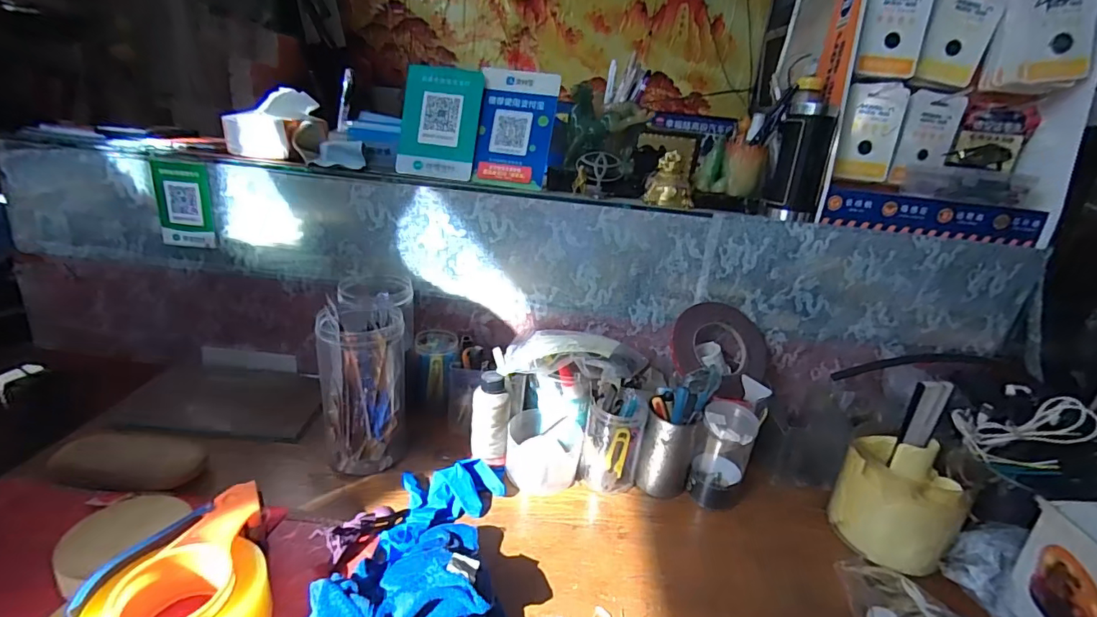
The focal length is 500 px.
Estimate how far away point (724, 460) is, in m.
0.594
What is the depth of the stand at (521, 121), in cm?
71.9
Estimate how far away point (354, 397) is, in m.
0.587
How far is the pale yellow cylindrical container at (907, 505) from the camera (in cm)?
58.9
